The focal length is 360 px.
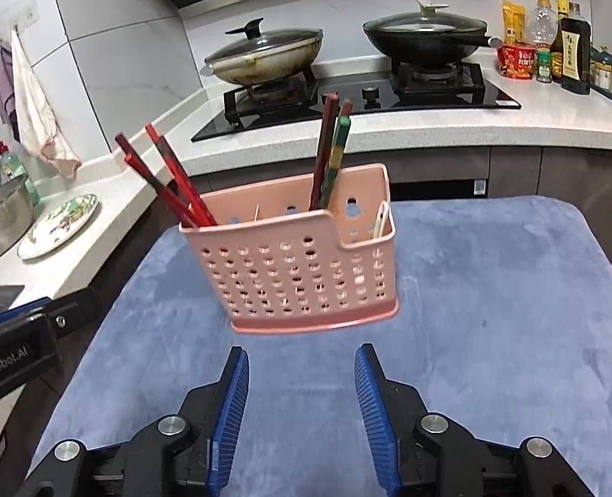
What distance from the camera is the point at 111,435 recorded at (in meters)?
0.30

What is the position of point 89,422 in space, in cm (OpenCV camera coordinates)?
(-24.8, 19.5, 31.9)

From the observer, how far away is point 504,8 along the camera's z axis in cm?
82.1

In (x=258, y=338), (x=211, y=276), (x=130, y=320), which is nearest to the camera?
(x=211, y=276)

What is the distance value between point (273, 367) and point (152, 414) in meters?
0.14

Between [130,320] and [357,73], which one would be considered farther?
[357,73]

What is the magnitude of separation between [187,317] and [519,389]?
1.241ft

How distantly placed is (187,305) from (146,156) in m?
0.54

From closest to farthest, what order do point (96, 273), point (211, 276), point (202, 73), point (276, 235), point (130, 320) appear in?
1. point (276, 235)
2. point (211, 276)
3. point (130, 320)
4. point (96, 273)
5. point (202, 73)

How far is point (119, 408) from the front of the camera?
33.0 cm

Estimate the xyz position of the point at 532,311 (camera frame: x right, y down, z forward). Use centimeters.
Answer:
(24.0, 6.3, 32.2)

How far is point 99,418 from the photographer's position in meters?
0.32

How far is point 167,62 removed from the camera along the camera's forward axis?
956mm

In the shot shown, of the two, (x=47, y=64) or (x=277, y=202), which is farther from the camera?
(x=47, y=64)

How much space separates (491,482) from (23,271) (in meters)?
0.72

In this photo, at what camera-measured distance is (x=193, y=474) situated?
0.215 ft

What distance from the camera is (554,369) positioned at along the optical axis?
0.26m

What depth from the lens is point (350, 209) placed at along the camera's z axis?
0.35 m

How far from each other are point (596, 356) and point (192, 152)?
79.1 cm

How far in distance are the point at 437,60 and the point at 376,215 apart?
2.079 feet

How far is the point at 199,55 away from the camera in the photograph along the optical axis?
1.11 m

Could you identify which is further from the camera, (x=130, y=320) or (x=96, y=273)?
(x=96, y=273)

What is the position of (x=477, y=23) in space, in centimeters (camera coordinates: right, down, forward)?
(42.1, -55.9, 68.0)
